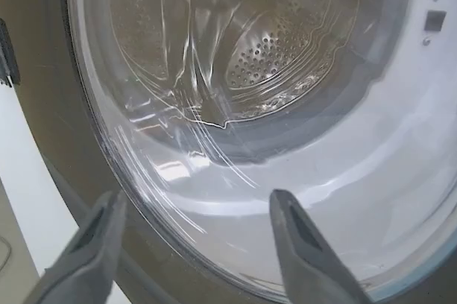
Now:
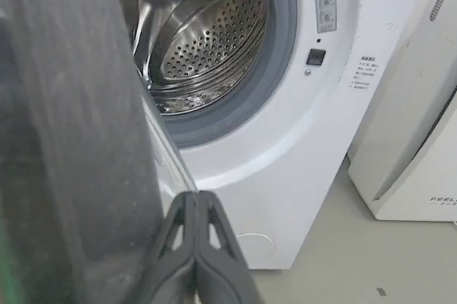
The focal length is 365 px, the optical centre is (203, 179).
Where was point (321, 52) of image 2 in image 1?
[440, 14]
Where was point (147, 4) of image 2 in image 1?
[206, 10]
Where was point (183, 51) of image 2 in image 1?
[246, 57]
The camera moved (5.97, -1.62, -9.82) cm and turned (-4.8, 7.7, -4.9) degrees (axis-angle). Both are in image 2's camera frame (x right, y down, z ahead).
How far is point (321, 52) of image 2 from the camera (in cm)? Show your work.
Same point in image 1: (440, 14)
Lens distortion: too large to triangulate
Depth by eye ≈ 49.3 cm
